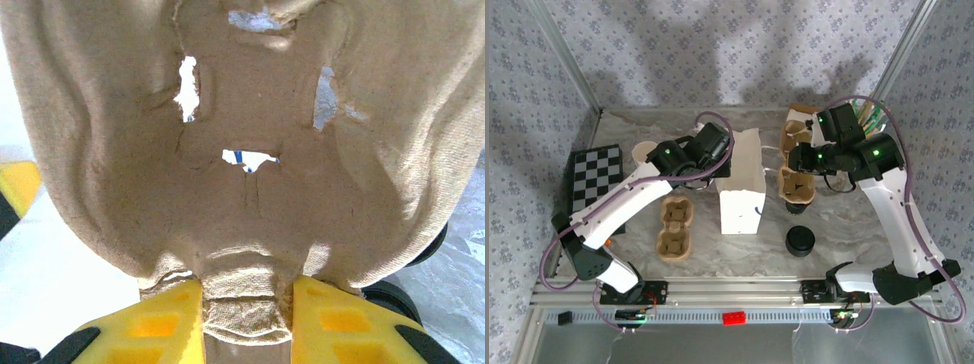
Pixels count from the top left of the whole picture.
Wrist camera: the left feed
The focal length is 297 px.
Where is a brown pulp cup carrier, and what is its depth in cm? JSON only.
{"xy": [250, 114], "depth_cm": 10.9}
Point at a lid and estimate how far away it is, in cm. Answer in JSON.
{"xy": [394, 298], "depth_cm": 31.4}
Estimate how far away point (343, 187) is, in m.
0.10
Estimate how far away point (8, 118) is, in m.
0.40
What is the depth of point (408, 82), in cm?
7.3
